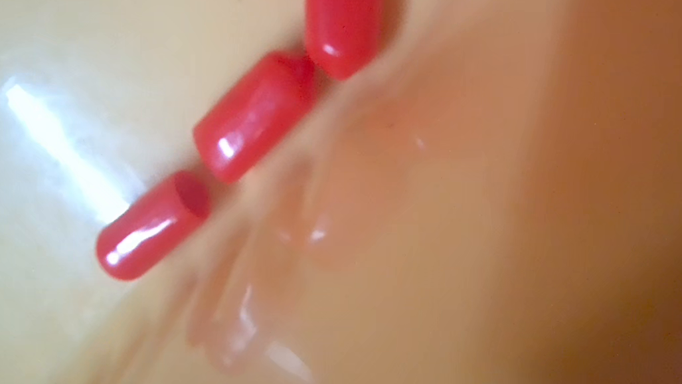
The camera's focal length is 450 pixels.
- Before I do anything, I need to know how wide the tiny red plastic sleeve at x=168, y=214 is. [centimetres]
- 1.1 centimetres
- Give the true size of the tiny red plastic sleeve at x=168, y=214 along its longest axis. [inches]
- 1.0 inches
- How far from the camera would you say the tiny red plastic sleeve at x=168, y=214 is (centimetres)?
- 8.4 centimetres
